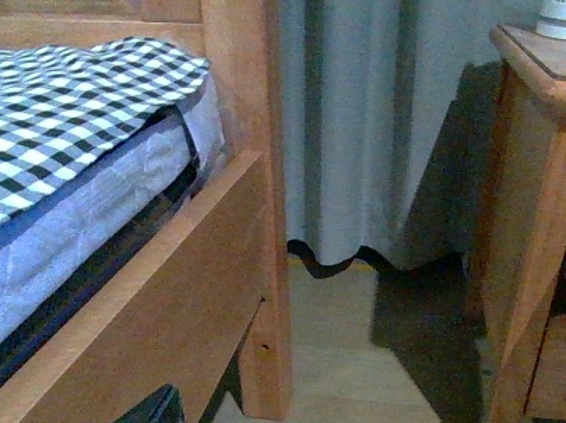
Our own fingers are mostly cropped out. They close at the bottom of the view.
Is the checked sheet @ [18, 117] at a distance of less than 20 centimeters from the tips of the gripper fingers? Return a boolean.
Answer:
false
